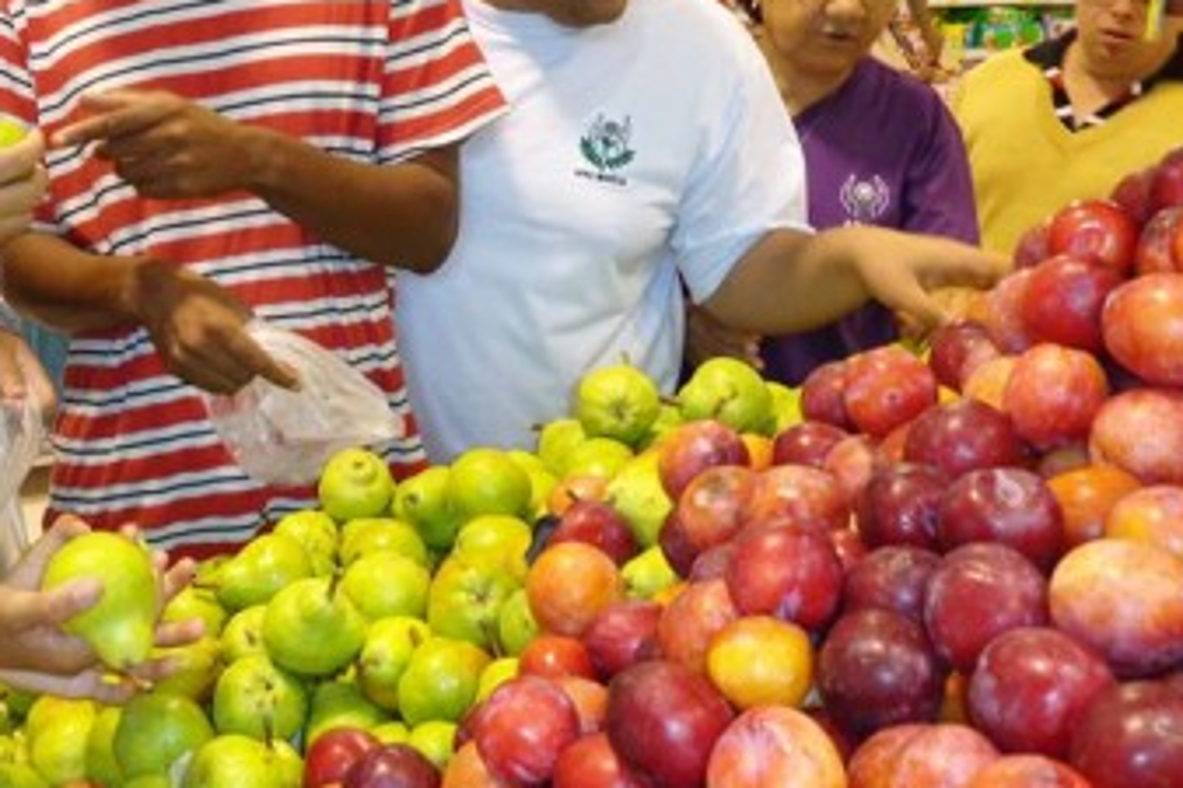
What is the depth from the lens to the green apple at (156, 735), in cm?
152.4
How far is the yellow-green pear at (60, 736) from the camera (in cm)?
166.7
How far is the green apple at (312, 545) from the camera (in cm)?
182.3
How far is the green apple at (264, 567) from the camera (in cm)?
177.2
